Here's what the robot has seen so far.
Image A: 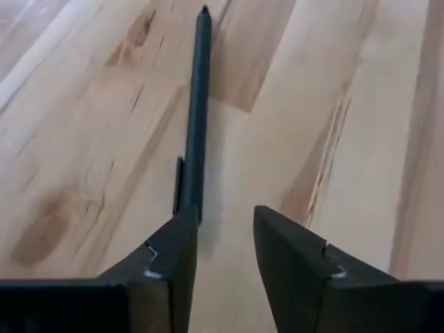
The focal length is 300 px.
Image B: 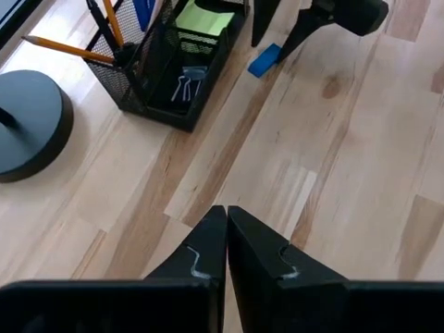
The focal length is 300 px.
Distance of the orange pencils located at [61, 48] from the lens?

~10.1 inches.

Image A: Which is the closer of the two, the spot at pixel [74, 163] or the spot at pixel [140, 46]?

The spot at pixel [74, 163].

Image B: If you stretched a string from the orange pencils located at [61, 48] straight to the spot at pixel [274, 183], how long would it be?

~9.6 inches.

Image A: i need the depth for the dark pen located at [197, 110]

~6.2 inches.

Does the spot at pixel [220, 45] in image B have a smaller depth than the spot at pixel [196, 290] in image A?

No.

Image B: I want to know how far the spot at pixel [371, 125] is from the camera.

~13.5 inches.

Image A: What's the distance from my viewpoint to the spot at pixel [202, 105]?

~6.3 inches.

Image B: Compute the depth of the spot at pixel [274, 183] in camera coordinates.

~12.9 inches.

